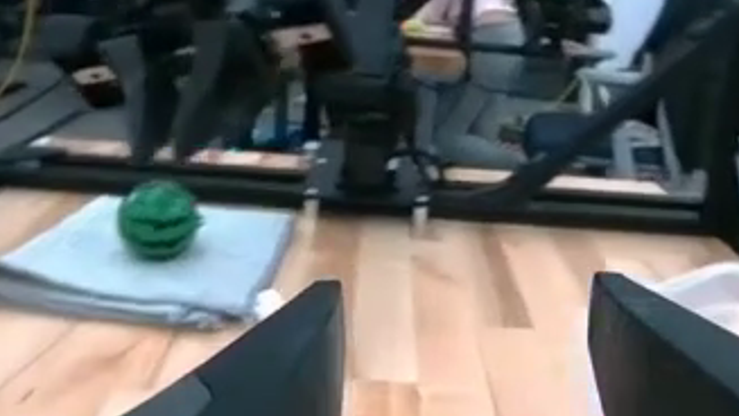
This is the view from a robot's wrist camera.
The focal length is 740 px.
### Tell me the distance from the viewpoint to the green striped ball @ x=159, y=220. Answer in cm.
54.8 centimeters

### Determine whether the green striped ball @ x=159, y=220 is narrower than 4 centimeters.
No

